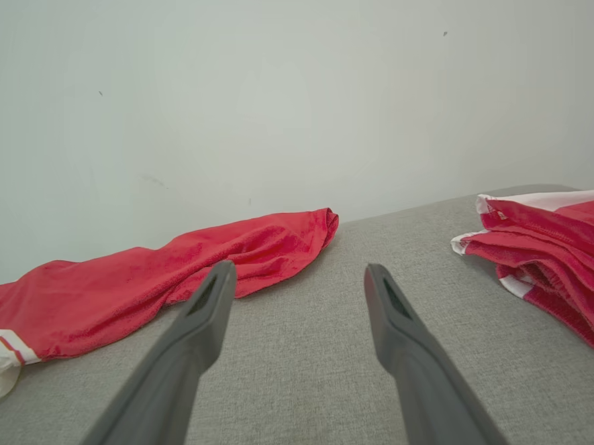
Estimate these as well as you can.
Question: What's the range from the camera to the spot at pixel 285,377?
Answer: Roughly 0.223 m.

Question: hey which is further back, the spot at pixel 76,352 or the spot at pixel 449,413
Answer: The spot at pixel 76,352 is deeper.

Question: So which is further, the spot at pixel 237,419 or the spot at pixel 13,360?
Answer: The more distant is the spot at pixel 13,360.

Question: Which would the camera see as farther away: the spot at pixel 492,82 or the spot at pixel 226,361?
Answer: I'd go with the spot at pixel 492,82.

Question: Find the real distance, not the image one, between the spot at pixel 285,377 and the spot at pixel 13,360.
Answer: Somewhere around 0.232 m.

